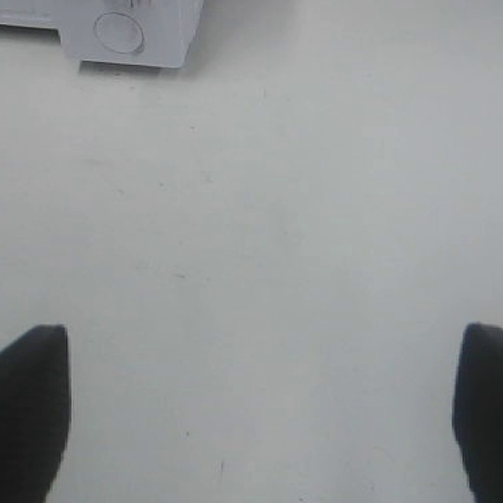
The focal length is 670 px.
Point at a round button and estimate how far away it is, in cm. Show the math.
Location: (117, 31)
Endpoints: (96, 21), (141, 44)
Apparent size = √((141 − 96)² + (44 − 21)²) = 51 px
Actual size ≈ 3.6 cm
Depth = focal length × actual size ÷ apparent size = 670 × 3.6 ÷ 51 = 47.3 cm
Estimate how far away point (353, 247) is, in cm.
43.7
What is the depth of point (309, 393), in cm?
37.3
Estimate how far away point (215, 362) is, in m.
0.383
